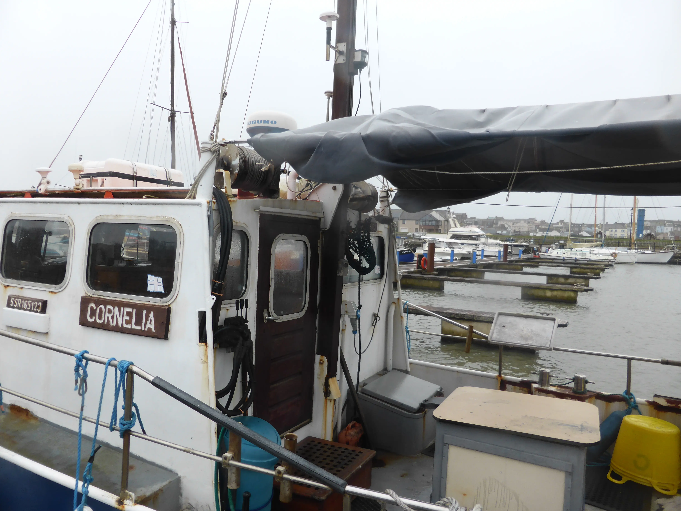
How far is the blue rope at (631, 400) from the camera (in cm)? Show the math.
Edge pixels: (623, 391), (642, 414)
Real span ~ 29.2 cm
Span in the image = sqrt((642 - 623)**2 + (414 - 391)**2) = 30 px
Focal length ~ 450 px
Depth = focal length * real span / span in the image = 450 * 29.2 / 30 = 438.0 cm
